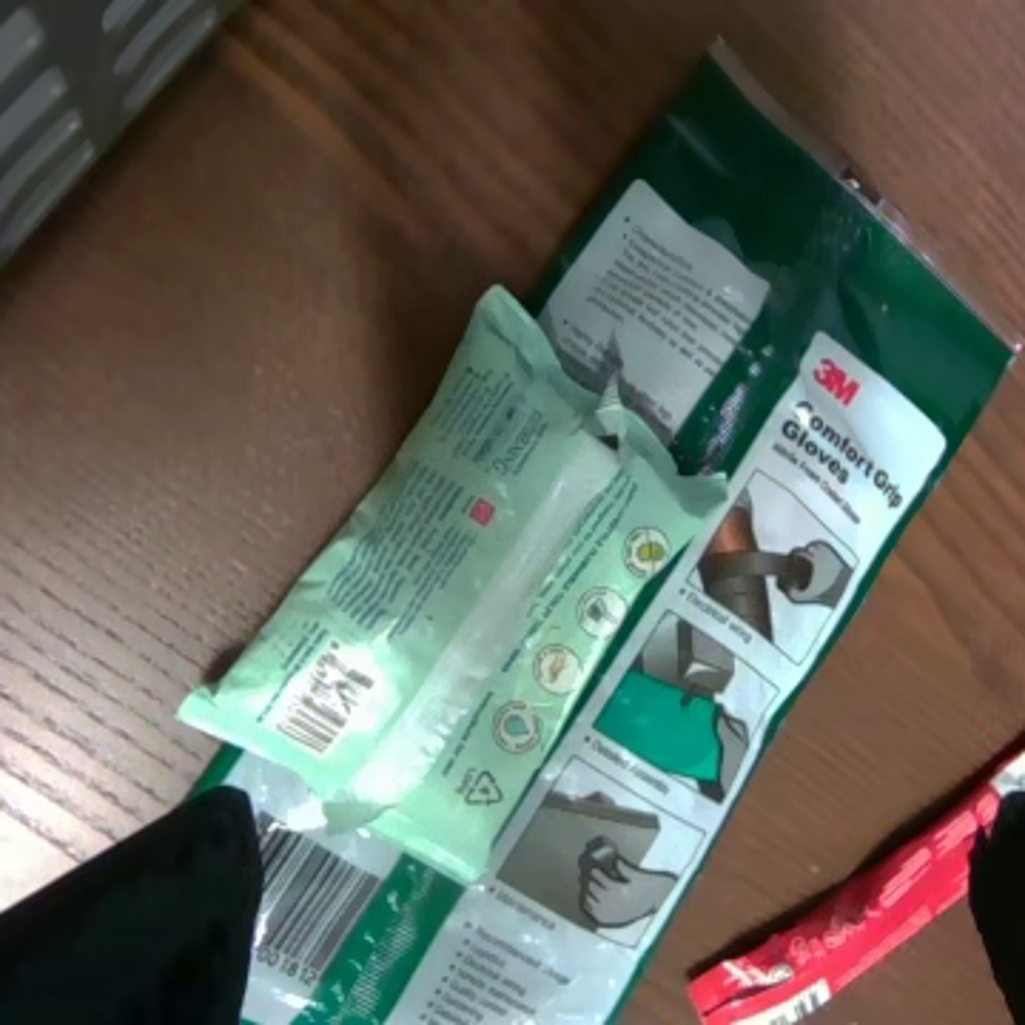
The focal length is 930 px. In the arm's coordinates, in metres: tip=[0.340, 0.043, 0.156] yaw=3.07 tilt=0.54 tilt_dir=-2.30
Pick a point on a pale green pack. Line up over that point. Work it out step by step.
Pale green pack: pixel (408, 679)
Spot straight below the gripper: (416, 637)
Error right in the picture ≈ -0.001 m
Error up in the picture ≈ -0.010 m
Picture right, in the arm's axes = (cos(yaw), sin(yaw)) = (cos(3.07), sin(3.07)) = (-0.997, 0.072)
Picture up, in the arm's axes = (-sin(yaw), cos(yaw)) = (-0.072, -0.997)
Move = error right · picture right + error up · picture up = -0.001 · (-0.997, 0.072) + (-0.010) · (-0.072, -0.997) = (0.002, 0.010) m
Goal = tip + move = (0.340, 0.043) + (0.002, 0.010) = (0.342, 0.053) m
Length of the move = √(0.002² + 0.010²) = 0.010 m
Lined up before moving (within 0.02 m)? 0.010 < 0.02, so yes
